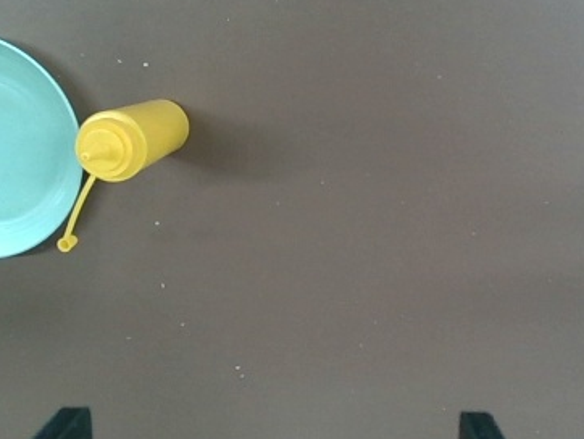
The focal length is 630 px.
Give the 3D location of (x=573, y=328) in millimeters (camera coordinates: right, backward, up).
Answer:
(264, -574, -102)

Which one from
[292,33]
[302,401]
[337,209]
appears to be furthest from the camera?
[302,401]

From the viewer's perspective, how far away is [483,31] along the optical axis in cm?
51.2

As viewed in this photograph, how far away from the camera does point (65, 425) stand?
0.142 m

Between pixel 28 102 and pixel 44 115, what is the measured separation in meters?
0.018

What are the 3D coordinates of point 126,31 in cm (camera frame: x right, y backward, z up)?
(-14.0, -53.3, 16.1)

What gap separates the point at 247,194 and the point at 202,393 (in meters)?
0.205

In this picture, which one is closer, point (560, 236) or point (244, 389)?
point (560, 236)

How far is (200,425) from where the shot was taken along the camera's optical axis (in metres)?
0.627

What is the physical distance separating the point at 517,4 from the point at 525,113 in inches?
3.63

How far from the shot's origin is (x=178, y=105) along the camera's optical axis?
1.791ft

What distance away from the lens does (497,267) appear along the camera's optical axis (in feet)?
1.849

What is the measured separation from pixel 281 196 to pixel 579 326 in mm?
304

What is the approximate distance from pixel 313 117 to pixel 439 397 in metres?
0.296

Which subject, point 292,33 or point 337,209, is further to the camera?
point 337,209

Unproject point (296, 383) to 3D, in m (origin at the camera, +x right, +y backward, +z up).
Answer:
(0.005, -0.608, -0.157)

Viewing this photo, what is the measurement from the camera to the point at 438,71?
0.523m

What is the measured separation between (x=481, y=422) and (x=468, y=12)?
0.444 m

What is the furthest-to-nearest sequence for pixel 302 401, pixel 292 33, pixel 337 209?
pixel 302 401 > pixel 337 209 > pixel 292 33

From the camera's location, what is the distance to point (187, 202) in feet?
1.864

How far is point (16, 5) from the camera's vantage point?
21.06 inches

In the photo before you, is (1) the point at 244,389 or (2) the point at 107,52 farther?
(1) the point at 244,389

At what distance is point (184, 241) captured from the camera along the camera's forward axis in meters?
0.578
